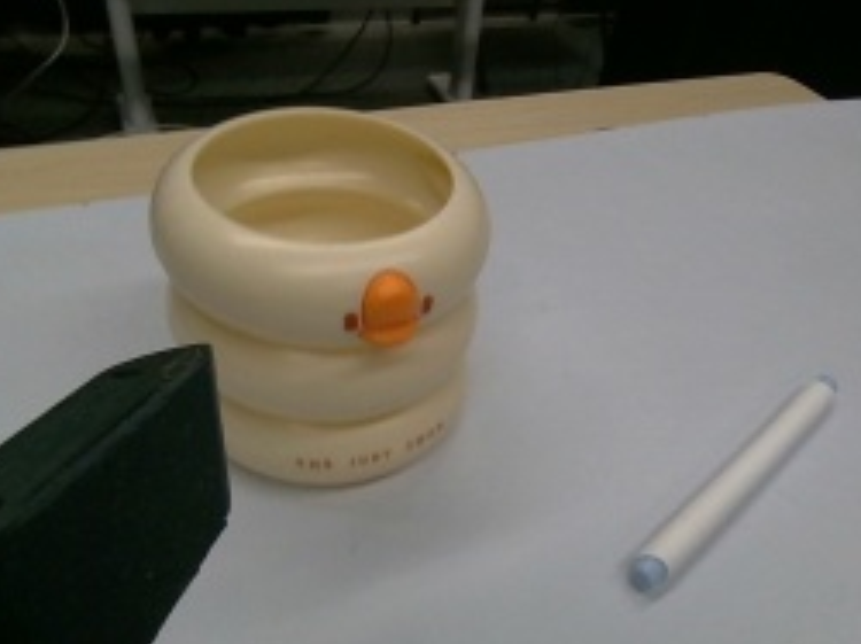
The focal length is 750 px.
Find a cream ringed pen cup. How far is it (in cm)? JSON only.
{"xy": [318, 294], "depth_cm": 20.2}
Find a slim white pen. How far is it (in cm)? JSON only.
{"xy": [731, 483], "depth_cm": 28.4}
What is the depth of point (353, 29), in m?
2.098
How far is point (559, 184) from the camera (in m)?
0.438
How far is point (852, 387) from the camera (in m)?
0.347
